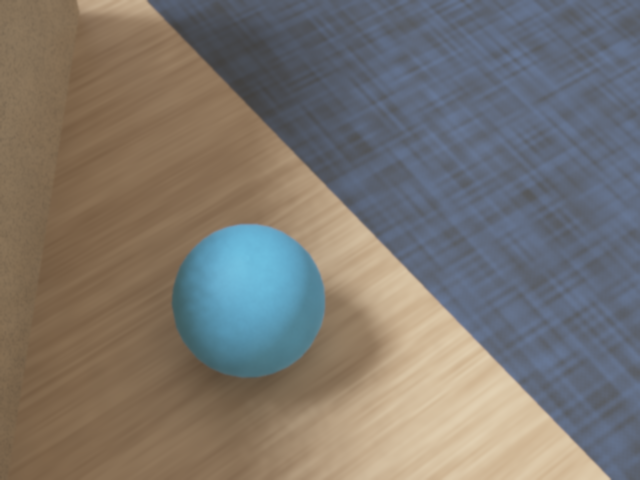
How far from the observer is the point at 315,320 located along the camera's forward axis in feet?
1.293

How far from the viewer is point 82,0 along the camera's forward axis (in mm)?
536

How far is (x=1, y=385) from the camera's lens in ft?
1.272

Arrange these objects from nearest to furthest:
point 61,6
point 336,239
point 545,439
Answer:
point 545,439
point 336,239
point 61,6

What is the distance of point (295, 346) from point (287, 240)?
3.8 centimetres

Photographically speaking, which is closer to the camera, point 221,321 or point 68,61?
point 221,321

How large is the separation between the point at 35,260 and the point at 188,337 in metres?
0.087

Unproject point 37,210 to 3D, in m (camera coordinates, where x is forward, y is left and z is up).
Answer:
(0.443, 0.115, 0.012)

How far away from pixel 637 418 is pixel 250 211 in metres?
0.177

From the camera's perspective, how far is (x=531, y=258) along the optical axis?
0.453m

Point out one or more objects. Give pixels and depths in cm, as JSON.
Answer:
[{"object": "ball", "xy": [248, 300], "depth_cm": 37.7}]

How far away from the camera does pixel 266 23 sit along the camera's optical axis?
53.0cm

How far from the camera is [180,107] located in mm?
497

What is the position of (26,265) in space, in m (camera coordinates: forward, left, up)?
(0.424, 0.114, -0.010)

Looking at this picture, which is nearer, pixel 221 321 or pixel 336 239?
pixel 221 321

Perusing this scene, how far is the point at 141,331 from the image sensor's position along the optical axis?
0.430 metres

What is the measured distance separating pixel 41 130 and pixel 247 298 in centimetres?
13.3

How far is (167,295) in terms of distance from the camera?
1.444 feet
